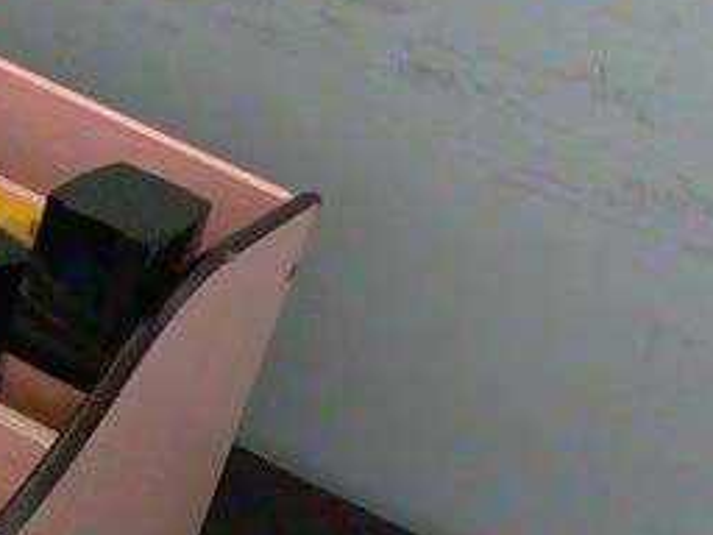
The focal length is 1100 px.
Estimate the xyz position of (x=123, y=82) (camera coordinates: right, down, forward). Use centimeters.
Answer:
(-9.0, -7.1, 43.0)

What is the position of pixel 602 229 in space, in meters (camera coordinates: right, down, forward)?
(0.088, -0.013, 0.393)

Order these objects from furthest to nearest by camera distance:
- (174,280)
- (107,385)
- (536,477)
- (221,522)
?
(536,477)
(221,522)
(174,280)
(107,385)

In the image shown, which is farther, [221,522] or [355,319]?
[355,319]

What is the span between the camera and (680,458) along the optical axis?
407 mm

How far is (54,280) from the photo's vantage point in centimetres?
23.8

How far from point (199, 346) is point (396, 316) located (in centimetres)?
16.5

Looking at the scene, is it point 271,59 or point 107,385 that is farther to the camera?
point 271,59

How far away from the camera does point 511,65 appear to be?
38.8 cm

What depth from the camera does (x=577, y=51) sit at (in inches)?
14.97

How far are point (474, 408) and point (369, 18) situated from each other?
0.151 m

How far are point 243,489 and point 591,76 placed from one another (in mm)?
198

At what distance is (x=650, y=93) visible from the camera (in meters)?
0.377

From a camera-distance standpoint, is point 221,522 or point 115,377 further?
point 221,522

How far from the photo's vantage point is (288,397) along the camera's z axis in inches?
17.60

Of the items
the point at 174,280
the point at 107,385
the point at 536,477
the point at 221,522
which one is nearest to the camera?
the point at 107,385

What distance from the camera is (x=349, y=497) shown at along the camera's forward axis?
0.451 m

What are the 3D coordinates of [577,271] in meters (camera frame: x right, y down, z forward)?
(0.080, 0.002, 0.400)

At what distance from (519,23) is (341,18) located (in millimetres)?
64

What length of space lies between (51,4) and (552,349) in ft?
0.762

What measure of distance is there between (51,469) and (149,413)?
0.041m

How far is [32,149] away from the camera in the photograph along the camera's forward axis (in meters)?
0.336

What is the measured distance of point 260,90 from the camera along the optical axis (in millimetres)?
416
